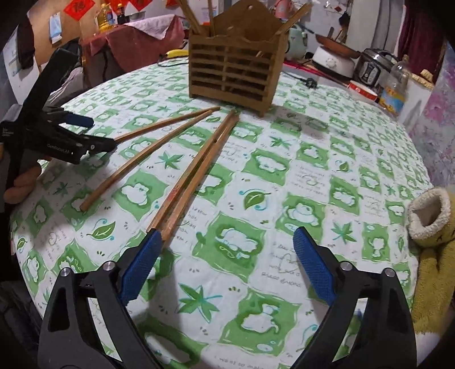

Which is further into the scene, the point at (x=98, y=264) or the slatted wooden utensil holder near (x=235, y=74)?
That would be the slatted wooden utensil holder near (x=235, y=74).
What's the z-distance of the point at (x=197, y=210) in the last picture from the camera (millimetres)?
Its depth is about 141 millimeters.
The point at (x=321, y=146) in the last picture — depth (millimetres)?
Close to 213 millimeters.
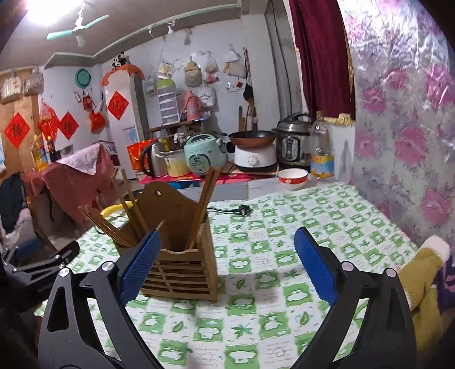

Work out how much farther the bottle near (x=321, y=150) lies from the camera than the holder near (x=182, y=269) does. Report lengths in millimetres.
Approximately 411 millimeters.
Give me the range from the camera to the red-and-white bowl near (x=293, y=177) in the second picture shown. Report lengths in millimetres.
649 millimeters, roughly.
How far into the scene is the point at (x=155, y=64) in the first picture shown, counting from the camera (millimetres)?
The depth is 507 millimeters.
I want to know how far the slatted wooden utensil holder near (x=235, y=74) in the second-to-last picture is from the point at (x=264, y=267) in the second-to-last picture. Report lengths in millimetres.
Estimated: 247 millimeters.
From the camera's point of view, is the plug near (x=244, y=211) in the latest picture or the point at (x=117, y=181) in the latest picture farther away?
The point at (x=117, y=181) in the latest picture is farther.
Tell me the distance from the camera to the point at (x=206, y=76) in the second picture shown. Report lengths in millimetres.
I'd estimate 2092 millimeters.
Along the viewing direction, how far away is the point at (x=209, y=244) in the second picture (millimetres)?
242 millimeters from the camera.
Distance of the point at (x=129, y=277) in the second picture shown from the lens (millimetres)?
Somewhere near 67 millimeters.
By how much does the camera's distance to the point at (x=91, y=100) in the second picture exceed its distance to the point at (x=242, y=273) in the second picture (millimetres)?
Something like 1777 millimeters.
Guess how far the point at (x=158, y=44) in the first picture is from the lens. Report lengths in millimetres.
Roughly 1267 millimeters from the viewpoint.
